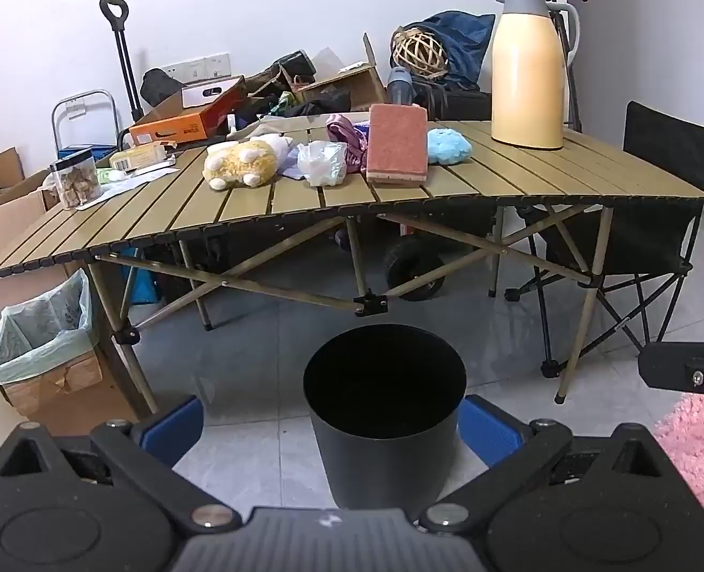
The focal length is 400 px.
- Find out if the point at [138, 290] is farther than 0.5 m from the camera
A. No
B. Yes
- B. Yes
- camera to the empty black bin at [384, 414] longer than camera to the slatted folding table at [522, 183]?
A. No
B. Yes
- B. Yes
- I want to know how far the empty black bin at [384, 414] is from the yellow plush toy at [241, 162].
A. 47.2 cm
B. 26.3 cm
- A. 47.2 cm
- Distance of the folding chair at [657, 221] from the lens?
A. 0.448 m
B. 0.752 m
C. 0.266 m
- B. 0.752 m
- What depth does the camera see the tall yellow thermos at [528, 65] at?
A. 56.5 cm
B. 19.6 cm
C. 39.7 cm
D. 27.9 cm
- A. 56.5 cm
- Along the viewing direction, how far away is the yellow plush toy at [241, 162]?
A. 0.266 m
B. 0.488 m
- B. 0.488 m
